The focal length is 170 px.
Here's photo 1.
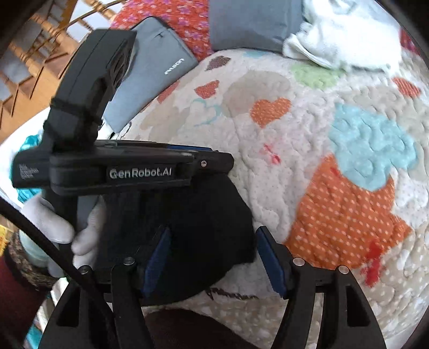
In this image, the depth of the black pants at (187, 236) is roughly 13 centimetres.
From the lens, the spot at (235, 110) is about 21 centimetres away.
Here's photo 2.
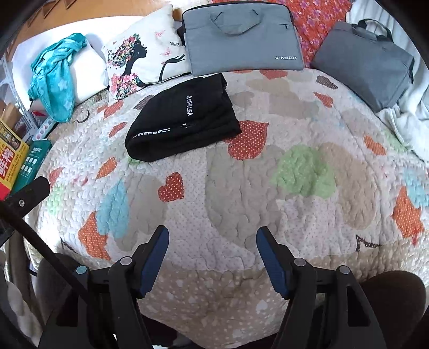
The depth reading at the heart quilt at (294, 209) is 16 centimetres.
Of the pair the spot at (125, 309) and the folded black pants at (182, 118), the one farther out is the folded black pants at (182, 118).
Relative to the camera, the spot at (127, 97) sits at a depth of 49 centimetres.
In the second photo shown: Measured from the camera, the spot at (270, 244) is 9 centimetres away.
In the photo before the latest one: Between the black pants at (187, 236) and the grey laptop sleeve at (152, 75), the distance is 49 centimetres.
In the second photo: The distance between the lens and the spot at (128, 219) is 21 centimetres.
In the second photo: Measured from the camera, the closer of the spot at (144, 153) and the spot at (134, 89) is the spot at (144, 153).
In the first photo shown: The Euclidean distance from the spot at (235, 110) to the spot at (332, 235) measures 19 centimetres.
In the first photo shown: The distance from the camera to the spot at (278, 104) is 17 centimetres.
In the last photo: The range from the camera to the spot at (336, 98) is 28 centimetres.
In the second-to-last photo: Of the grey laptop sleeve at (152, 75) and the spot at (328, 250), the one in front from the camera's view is the spot at (328, 250).
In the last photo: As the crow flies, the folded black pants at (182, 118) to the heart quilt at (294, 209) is 20 centimetres.
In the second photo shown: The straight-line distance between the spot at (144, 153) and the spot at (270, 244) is 23 centimetres.
